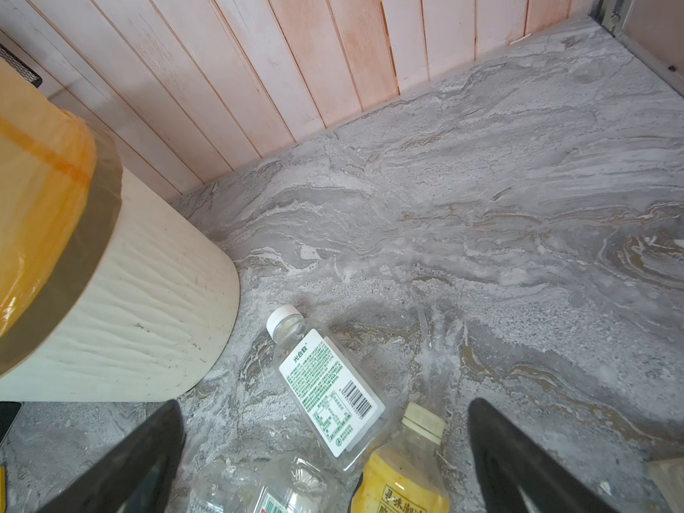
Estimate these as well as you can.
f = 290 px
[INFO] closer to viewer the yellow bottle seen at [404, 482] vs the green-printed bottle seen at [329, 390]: yellow bottle
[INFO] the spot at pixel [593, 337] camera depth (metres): 0.25
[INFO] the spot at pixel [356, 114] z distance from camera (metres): 0.50
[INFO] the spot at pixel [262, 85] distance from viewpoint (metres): 0.46
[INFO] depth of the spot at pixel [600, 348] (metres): 0.24
